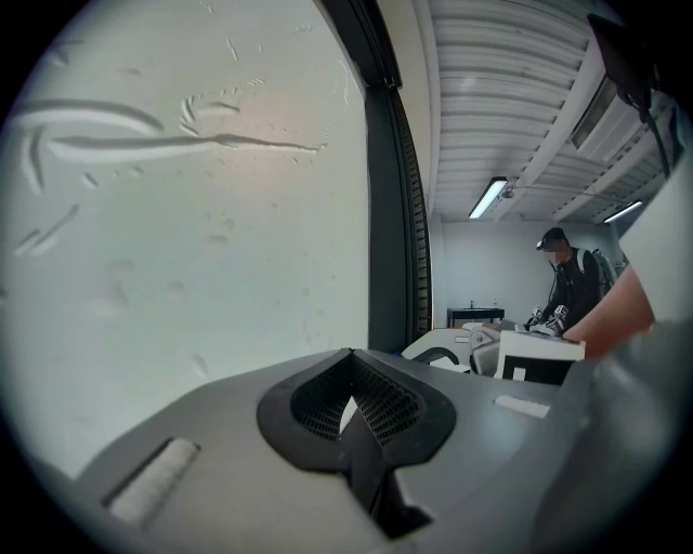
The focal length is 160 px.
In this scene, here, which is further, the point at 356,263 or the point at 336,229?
the point at 356,263

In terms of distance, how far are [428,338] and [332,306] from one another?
0.119 m

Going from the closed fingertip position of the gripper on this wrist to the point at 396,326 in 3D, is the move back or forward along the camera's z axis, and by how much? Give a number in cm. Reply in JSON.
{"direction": "forward", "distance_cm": 11.6}

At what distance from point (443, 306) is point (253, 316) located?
335.5 centimetres

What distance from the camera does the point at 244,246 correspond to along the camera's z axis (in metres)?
0.066

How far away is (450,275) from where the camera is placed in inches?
112.96

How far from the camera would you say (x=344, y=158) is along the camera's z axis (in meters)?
0.175

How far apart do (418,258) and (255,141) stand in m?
0.232

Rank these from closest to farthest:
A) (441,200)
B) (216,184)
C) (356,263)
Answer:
(216,184) < (356,263) < (441,200)

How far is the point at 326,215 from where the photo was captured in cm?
13.5

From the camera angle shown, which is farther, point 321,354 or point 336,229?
point 336,229

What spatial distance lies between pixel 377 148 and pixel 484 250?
3.576 metres

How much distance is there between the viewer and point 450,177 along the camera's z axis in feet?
6.450

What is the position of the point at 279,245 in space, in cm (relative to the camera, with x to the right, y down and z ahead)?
(-3.8, -1.5, 8.6)

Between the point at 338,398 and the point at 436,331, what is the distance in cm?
13.3

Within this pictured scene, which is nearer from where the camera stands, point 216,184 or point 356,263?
point 216,184

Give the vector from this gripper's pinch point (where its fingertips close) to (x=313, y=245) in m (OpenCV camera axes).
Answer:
(-0.033, -0.074, 0.007)

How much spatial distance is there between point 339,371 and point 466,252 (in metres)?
3.619

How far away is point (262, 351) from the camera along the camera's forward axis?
0.072m

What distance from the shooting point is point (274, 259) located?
0.272 feet

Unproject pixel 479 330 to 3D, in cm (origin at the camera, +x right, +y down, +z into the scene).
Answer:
(12.4, 5.5, 12.6)

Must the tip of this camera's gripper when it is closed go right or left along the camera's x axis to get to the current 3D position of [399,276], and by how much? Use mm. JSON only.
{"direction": "right", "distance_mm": 66}

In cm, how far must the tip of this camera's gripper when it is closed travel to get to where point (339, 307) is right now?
5.1

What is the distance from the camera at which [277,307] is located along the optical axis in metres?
0.084

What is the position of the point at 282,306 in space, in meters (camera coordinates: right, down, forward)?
(-0.037, 0.019, 0.087)

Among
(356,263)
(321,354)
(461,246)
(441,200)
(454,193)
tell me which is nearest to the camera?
(321,354)

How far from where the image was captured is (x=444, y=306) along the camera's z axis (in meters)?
2.792
